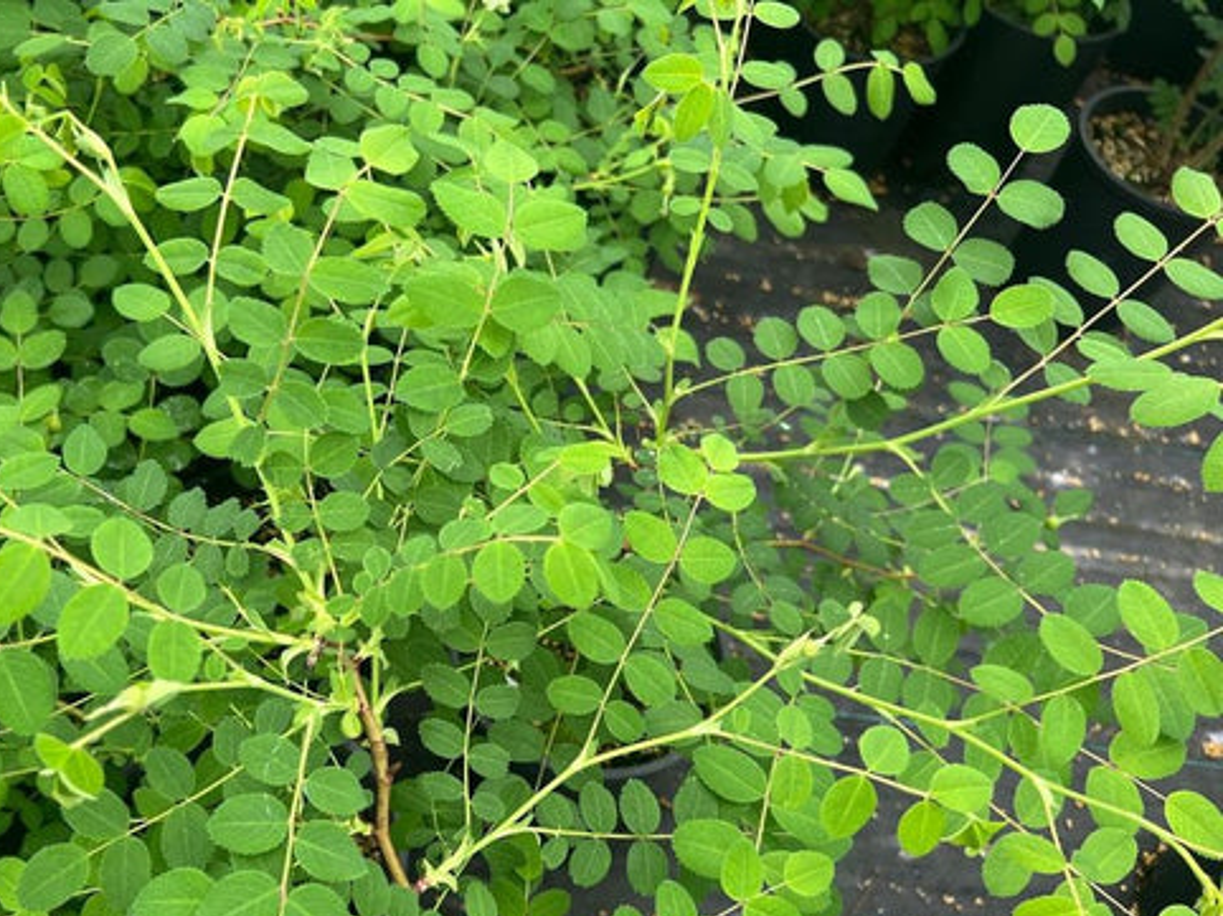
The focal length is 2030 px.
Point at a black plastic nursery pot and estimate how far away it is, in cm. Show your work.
Location: (1099, 204)
Edges: (1077, 287), (1125, 87)
Apparent span = sqrt((1125 - 1077)^2 + (287 - 87)^2) = 206 px
Actual span: about 16.6 cm
Depth = focal length * actual span / apparent span = 2030 * 16.6 / 206 = 163.6 cm
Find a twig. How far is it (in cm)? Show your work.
Location: (381, 777)
Edges: (356, 663), (399, 884)
Apparent span = sqrt((399 - 356)^2 + (884 - 663)^2) = 225 px
Actual span: about 10.8 cm
Depth = focal length * actual span / apparent span = 2030 * 10.8 / 225 = 97.4 cm
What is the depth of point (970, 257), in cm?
105.3
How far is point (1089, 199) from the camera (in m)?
1.634
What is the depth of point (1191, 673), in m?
0.940
